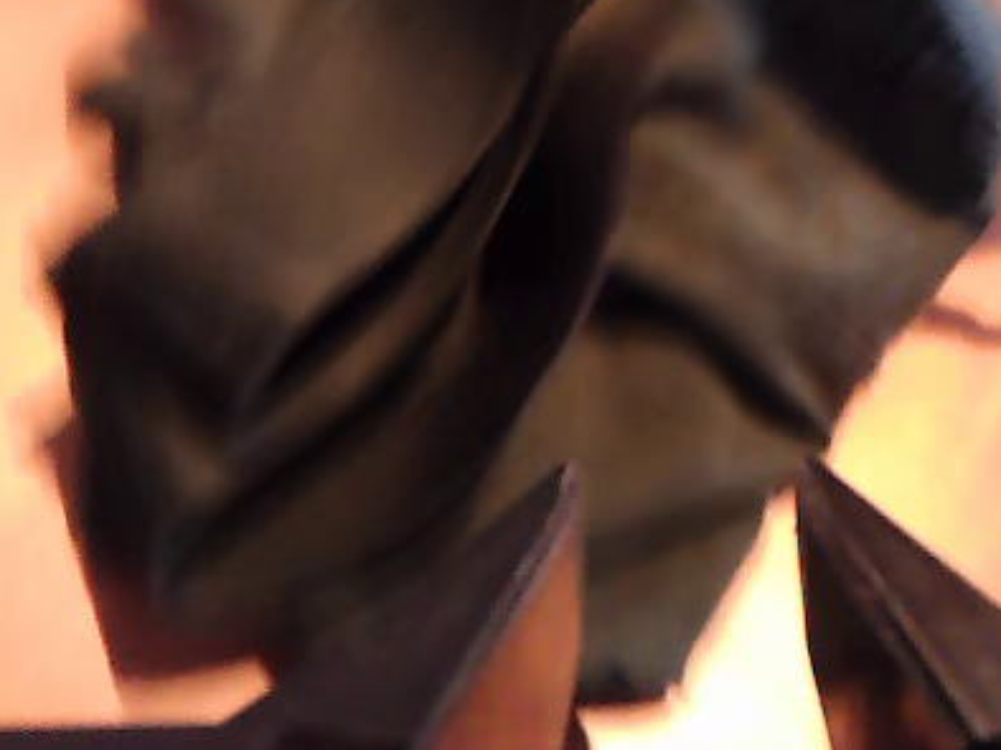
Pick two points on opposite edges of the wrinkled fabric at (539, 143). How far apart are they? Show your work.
True size ≈ 18.4 cm
Edge pixels: (122, 73), (986, 218)
Size in the image = sqrt((986 - 122)^2 + (218 - 73)^2) = 876 px
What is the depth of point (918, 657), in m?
0.087
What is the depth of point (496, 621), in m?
0.095
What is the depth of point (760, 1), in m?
0.256
